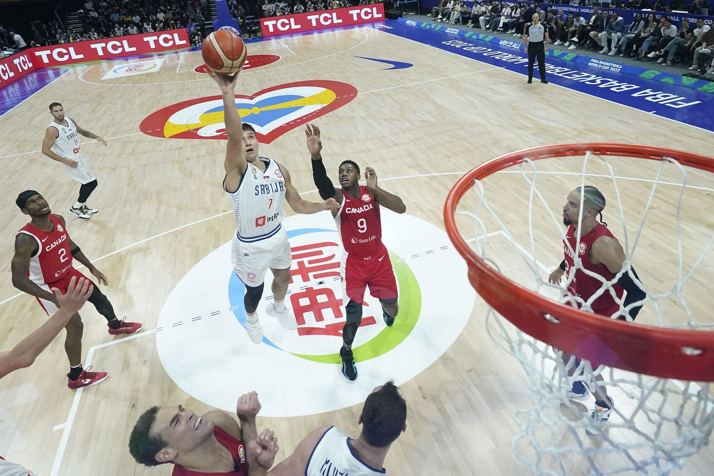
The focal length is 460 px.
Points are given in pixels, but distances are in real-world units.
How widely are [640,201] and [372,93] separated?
7.74m

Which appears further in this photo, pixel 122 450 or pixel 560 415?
pixel 122 450

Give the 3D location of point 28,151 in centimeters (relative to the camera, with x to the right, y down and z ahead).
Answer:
(-734, -194, 1034)

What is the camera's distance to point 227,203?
722 cm

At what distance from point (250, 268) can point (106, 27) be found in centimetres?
2645

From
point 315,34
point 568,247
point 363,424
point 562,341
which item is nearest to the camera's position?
point 562,341

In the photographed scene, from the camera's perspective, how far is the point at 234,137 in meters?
3.16

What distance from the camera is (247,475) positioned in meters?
2.58

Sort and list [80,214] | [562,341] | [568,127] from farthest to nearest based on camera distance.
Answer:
[568,127] → [80,214] → [562,341]

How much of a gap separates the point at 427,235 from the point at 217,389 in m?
3.10

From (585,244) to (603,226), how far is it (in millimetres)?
219

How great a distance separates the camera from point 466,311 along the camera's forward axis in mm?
4609

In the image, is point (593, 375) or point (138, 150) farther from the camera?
point (138, 150)

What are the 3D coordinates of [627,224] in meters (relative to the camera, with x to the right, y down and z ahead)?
(3.29, -0.17, 5.64)

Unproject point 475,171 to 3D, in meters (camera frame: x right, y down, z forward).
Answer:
(0.73, -0.41, 2.87)

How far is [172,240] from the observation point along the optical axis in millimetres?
6332

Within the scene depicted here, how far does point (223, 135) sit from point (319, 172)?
7.23 m

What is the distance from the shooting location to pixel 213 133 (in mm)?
10492

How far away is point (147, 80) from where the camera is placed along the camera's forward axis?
16188mm

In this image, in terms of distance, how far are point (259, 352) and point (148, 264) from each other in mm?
2372

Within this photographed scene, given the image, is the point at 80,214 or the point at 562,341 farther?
the point at 80,214

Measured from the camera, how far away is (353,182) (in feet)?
12.5

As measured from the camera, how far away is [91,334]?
4.82m
